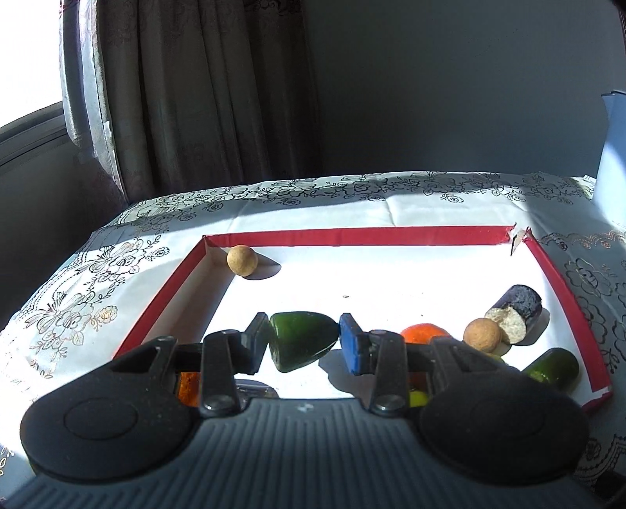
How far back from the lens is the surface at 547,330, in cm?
15.8 centimetres
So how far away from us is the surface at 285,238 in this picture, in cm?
27.5 centimetres
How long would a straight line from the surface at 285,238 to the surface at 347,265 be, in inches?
2.5 inches
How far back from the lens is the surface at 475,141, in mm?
957 millimetres
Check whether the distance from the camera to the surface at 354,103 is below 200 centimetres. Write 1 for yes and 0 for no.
1
